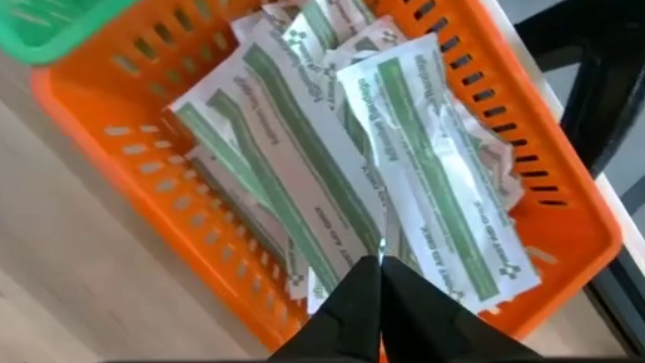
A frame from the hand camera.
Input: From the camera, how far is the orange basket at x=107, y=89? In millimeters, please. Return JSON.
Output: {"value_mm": 118}
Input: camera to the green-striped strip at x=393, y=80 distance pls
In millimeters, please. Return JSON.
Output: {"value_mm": 128}
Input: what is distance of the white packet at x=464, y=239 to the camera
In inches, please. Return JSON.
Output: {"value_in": 5.4}
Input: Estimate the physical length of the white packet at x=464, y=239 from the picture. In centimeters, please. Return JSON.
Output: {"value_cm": 9.2}
